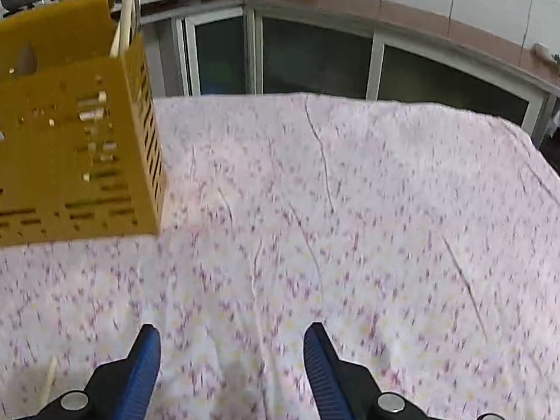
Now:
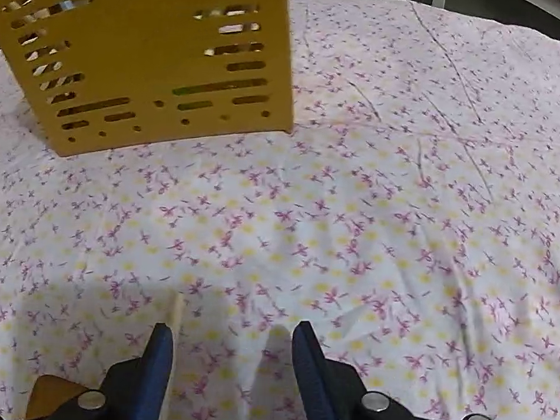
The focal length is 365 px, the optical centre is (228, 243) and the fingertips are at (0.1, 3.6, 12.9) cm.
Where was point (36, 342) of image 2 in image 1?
out of view
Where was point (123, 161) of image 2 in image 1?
[33, 256]
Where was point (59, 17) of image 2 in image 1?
out of view
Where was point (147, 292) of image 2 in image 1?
[35, 356]
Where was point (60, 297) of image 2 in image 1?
out of view
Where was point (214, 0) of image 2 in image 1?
[87, 139]
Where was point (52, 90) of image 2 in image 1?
out of view
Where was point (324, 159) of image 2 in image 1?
[174, 259]
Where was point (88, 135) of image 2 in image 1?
[9, 233]
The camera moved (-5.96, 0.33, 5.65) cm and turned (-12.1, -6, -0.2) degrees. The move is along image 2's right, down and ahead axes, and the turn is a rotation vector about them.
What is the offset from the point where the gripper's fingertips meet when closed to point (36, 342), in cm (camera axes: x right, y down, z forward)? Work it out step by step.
In image 1: out of view, so can't triangulate
Depth ~ 14.6 cm
Right of the camera ~ -8.8 cm
Down from the camera ~ 4.5 cm
Offset = (right, down, depth) - fingertips = (-8.8, 4.5, 14.6) - (0.1, 3.6, 12.9) = (-8.9, 0.9, 1.7) cm
Between the fingers? no
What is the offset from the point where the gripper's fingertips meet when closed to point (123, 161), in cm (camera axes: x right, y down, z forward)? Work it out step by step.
In image 1: (33, 256)
Lens distortion: too large to triangulate
Depth ~ 20.1 cm
Right of the camera ~ -6.1 cm
Down from the camera ~ -4.8 cm
Offset = (right, down, depth) - fingertips = (-6.1, -4.8, 20.1) - (0.1, 3.6, 12.9) = (-6.2, -8.4, 7.2) cm
Between the fingers? no
